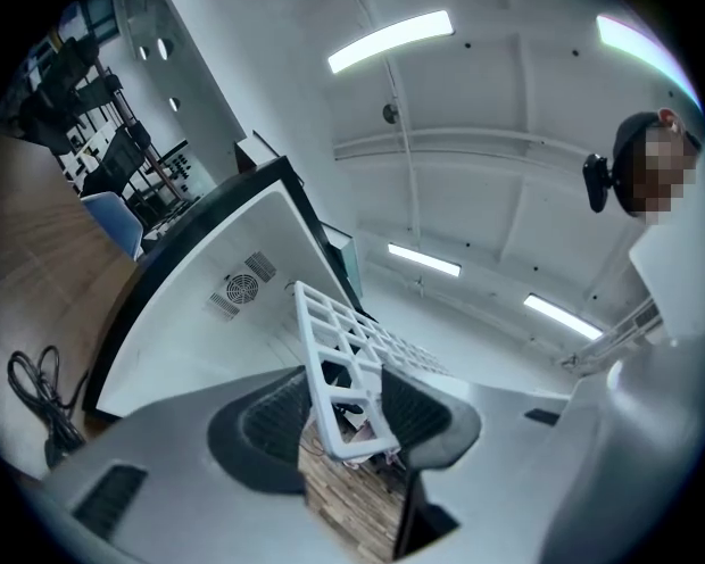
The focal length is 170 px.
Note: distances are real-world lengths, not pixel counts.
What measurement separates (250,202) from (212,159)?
446.4cm

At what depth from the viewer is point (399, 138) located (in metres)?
1.802

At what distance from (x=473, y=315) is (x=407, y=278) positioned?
1.530 meters

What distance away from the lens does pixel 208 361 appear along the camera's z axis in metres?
0.364

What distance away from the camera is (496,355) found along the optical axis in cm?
235.7

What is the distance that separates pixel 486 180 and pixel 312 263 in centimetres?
238.9

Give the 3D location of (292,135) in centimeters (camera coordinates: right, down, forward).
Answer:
(-92.3, -227.9, 209.3)

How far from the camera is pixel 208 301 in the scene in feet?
1.106

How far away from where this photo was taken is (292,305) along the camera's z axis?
1.765ft

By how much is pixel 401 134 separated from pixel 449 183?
895 millimetres

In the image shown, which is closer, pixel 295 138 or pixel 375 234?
pixel 295 138

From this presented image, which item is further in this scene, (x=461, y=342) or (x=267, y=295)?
(x=461, y=342)

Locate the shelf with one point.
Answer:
(334, 366)

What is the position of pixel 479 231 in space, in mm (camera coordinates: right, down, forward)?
(1853, -737, 2119)

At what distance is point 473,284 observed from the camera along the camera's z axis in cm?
262.1

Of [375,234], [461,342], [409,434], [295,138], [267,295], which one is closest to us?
[409,434]

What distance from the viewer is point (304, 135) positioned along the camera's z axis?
2.189 meters

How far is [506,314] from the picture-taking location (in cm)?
240.8
